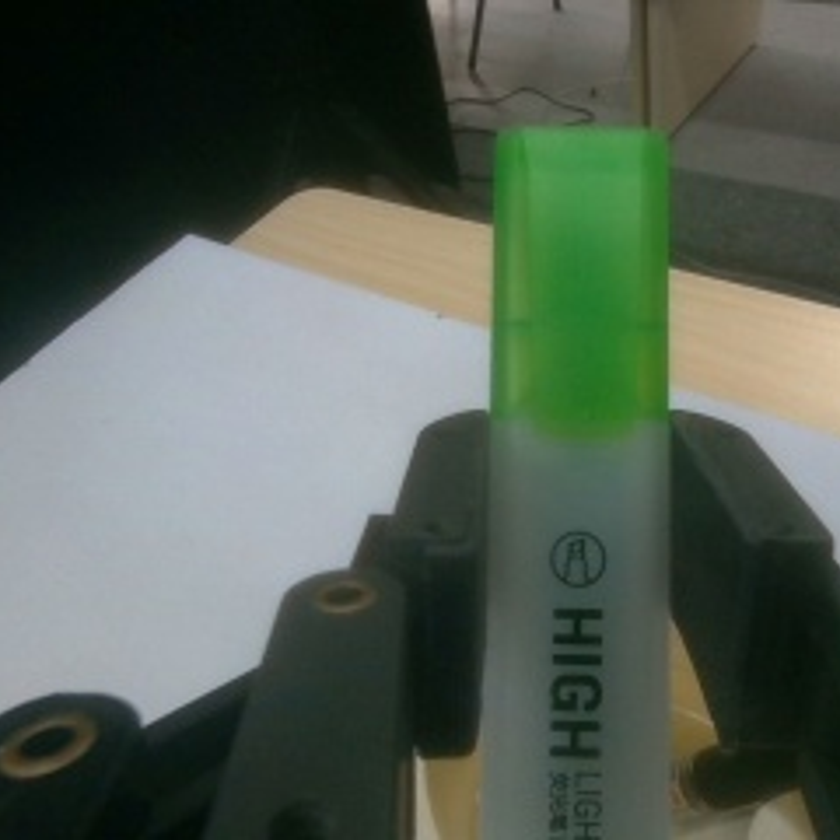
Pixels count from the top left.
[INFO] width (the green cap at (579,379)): 1.9 cm
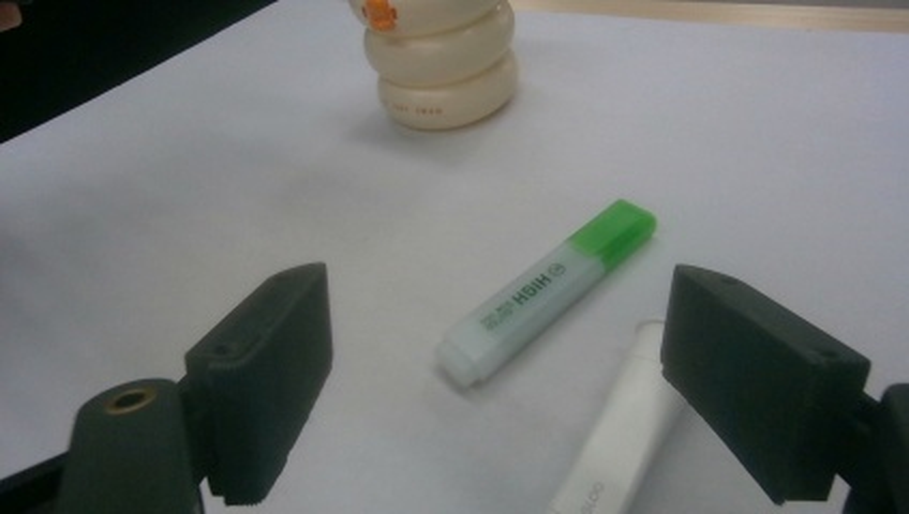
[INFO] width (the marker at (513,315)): 2.3 cm
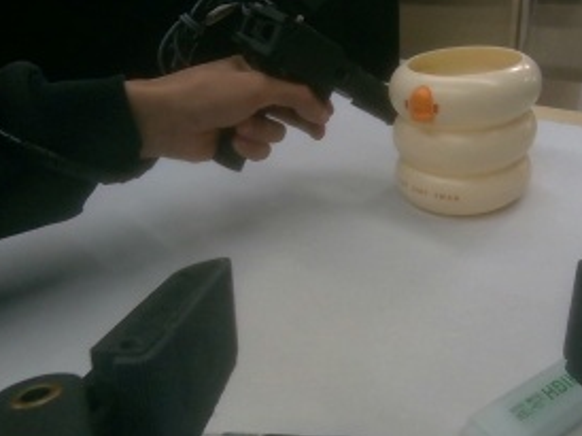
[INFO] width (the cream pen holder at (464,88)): 9.7 cm
